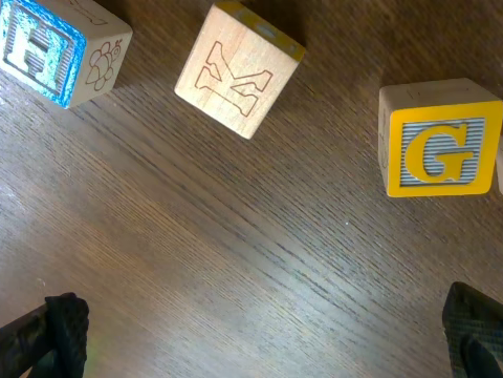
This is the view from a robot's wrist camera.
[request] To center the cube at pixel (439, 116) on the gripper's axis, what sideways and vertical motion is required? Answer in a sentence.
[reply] In the tool frame, pointing the fingers straight at the cube at pixel (439, 116) calls for a shift of 2 in right and 2 in up.
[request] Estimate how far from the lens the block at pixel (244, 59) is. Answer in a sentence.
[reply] Along the camera's viewing axis, the block at pixel (244, 59) is 4 in out.
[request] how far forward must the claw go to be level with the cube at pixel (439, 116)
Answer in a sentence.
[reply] The fingertips would come level with the cube at pixel (439, 116) after a forward move of 1 in.
